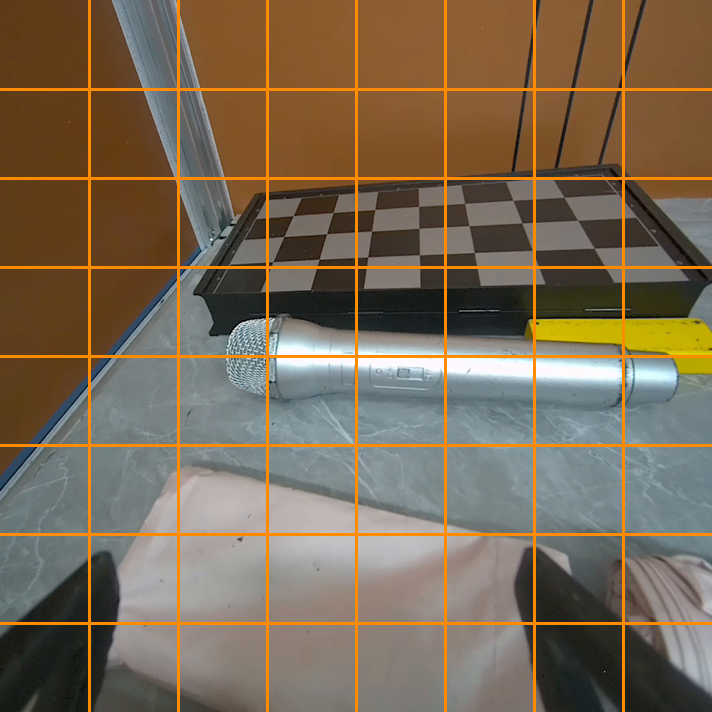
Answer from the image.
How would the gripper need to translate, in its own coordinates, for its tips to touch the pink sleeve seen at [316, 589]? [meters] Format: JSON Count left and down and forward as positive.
{"left_m": 0.001, "down_m": 0.066, "forward_m": 0.040}

